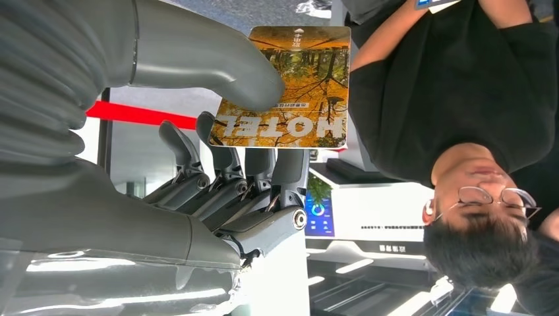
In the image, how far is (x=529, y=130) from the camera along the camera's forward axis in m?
0.624

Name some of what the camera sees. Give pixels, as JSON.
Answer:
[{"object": "black T-shirt", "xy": [428, 85]}, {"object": "card", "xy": [284, 85]}, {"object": "bare forearm", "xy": [389, 36]}]

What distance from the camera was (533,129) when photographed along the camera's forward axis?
0.622 metres
